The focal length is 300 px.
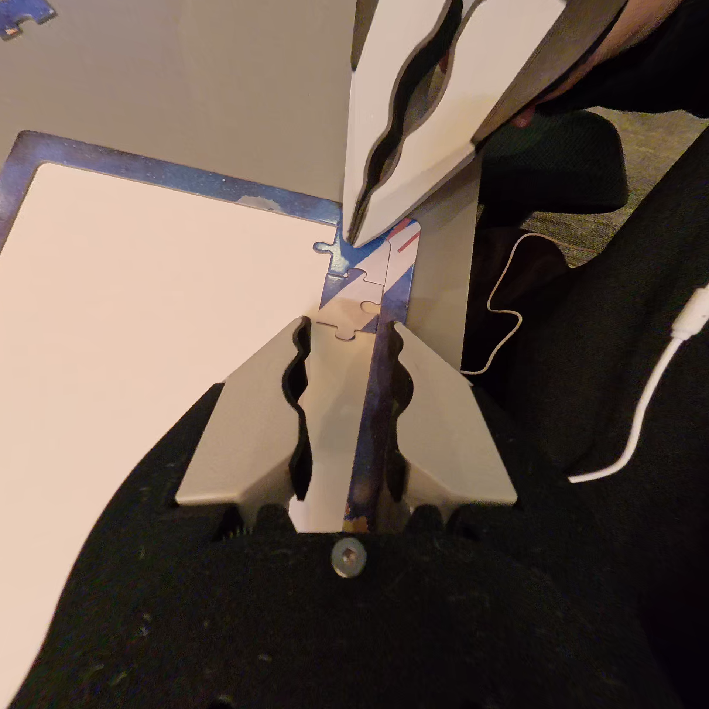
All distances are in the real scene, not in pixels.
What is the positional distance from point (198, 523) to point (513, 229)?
31.3cm

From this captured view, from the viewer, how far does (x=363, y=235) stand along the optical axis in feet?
0.479

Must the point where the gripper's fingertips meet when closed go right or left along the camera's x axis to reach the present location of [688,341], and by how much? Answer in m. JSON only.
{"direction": "right", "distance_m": 0.128}

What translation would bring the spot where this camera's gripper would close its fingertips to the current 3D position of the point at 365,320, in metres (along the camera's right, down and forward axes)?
(0.006, -0.004, 0.005)

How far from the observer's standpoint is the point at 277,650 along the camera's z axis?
0.133 feet

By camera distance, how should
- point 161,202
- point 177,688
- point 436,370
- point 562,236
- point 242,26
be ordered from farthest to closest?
point 562,236
point 242,26
point 161,202
point 436,370
point 177,688

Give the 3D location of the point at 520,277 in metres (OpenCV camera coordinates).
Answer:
(0.139, -0.064, 0.249)

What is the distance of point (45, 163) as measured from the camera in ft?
0.506

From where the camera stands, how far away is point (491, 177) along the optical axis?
0.241 m

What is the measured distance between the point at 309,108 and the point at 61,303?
16.9cm

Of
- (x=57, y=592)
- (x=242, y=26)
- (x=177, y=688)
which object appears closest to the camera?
(x=177, y=688)

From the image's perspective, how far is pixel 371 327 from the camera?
15.7cm

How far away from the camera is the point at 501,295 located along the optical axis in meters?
0.246

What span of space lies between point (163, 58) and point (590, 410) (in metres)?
0.290

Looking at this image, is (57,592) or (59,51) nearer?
(57,592)

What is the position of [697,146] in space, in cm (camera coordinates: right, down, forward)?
(14.7, -9.0, 12.8)

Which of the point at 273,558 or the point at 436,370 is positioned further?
the point at 436,370

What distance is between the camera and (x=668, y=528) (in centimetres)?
10.8

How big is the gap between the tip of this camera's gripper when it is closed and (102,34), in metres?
0.221

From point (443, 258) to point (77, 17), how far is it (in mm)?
248

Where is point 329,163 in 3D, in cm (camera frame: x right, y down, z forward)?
(-1.4, -10.9, 17.0)

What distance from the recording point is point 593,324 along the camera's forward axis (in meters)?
0.138

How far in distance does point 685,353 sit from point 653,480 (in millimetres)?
50

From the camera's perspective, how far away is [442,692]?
3.8 centimetres

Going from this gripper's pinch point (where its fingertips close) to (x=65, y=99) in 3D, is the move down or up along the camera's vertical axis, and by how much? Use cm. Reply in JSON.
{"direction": "up", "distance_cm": 12.3}

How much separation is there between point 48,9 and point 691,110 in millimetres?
398

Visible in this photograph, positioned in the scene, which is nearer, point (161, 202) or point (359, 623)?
point (359, 623)
